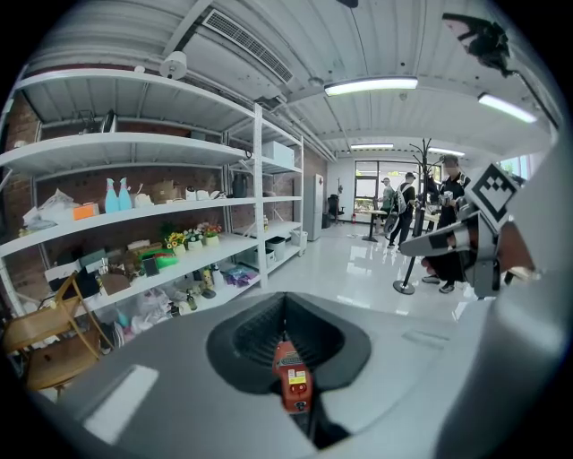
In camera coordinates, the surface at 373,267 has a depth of 70.5 inches.
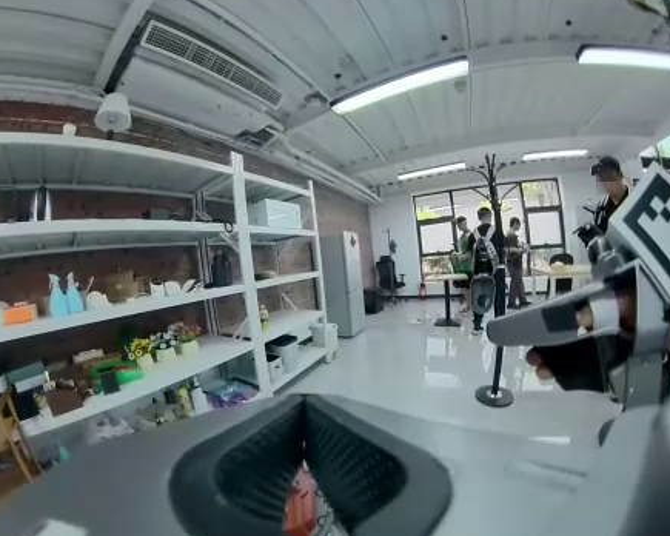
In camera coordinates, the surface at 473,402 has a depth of 55.0 inches.
